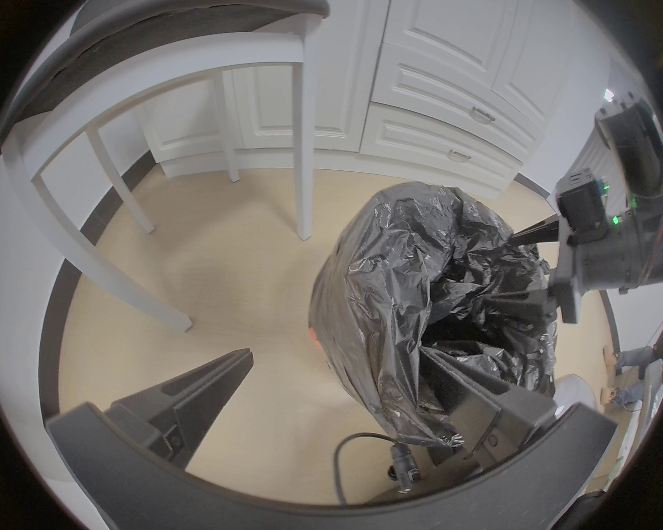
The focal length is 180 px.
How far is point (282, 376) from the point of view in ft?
0.892

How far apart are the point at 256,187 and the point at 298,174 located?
325 millimetres

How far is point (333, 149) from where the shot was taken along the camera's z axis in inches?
21.94

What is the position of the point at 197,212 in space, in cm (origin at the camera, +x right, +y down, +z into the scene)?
(-41.0, -16.4, 45.7)

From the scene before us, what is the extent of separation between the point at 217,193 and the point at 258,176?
0.516 feet

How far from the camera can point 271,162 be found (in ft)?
1.927

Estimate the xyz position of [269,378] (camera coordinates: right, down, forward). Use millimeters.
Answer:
(-106, 194, 267)

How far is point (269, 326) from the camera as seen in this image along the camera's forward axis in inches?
12.45

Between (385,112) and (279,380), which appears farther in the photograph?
(385,112)

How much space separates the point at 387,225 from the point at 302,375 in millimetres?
282

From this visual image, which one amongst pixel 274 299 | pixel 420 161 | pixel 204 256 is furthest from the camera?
pixel 420 161

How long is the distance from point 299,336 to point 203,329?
0.194m

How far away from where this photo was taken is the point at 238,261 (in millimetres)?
384

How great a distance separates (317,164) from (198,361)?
2.251 ft

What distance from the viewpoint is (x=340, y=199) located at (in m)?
0.537

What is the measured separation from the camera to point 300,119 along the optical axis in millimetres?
208

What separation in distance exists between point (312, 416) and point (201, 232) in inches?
19.72

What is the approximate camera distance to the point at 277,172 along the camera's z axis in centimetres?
59.3

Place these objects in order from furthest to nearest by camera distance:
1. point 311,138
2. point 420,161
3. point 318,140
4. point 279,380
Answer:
point 420,161 > point 318,140 > point 279,380 > point 311,138

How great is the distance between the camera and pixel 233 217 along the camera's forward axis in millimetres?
455

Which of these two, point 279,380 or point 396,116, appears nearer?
point 279,380

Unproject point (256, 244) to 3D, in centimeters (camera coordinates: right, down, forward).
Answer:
(-18.1, -5.1, 41.2)

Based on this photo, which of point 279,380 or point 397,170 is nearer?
point 279,380
